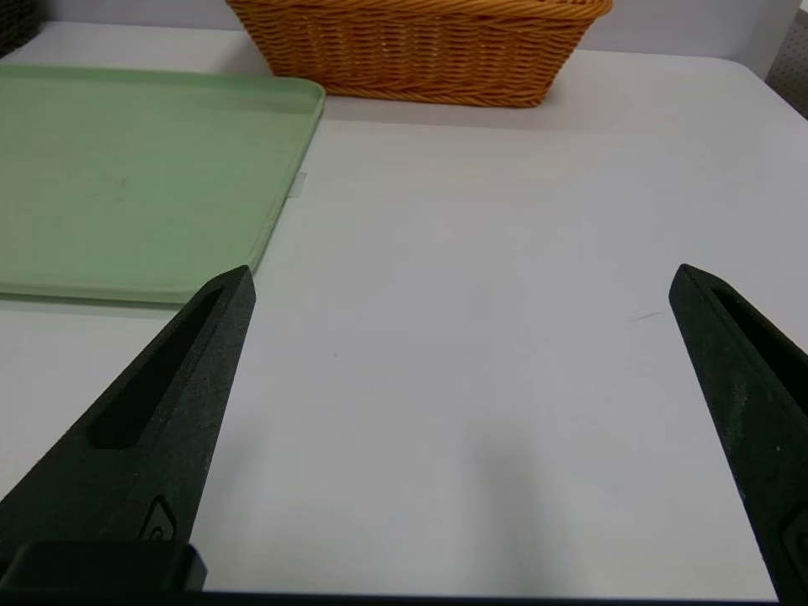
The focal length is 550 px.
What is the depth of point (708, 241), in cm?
31.5
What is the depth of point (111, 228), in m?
0.300
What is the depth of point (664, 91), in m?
0.482
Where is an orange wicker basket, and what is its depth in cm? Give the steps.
Location: (437, 51)
Edges: (263, 53), (570, 53)
Size in the image = 570 − 263 = 307 px
Actual size ≈ 23.6 cm
Distance from the camera = focal length × actual size / size in the image = 550 × 23.6 / 307 = 42.3 cm
